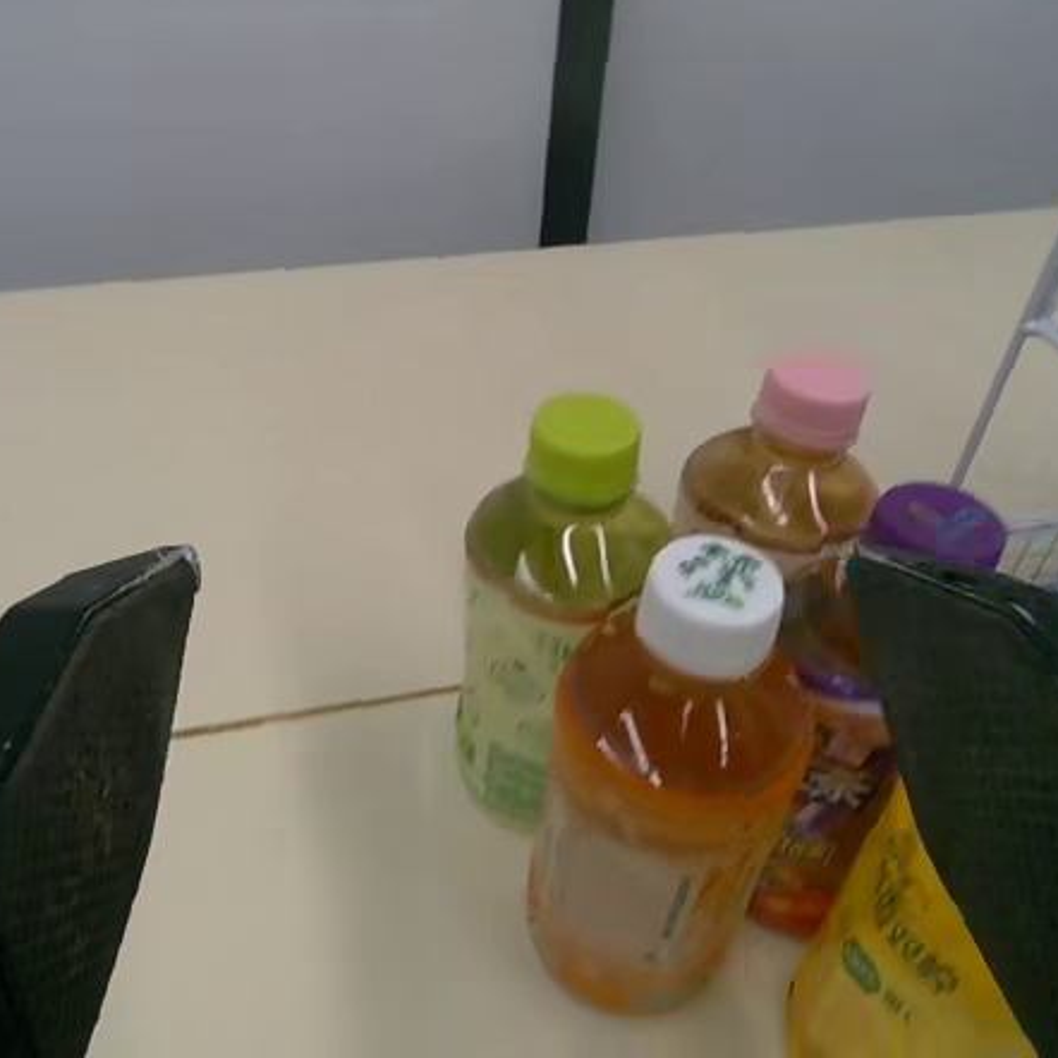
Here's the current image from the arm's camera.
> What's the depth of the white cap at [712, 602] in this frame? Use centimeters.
About 19.8 centimeters.
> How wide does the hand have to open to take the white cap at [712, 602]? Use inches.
Somewhere near 1.1 inches.
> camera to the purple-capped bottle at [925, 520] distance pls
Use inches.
Estimated at 8.7 inches.
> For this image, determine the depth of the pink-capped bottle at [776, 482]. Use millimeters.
About 276 millimeters from the camera.
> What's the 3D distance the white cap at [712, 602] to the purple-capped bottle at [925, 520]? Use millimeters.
65 millimeters or so.
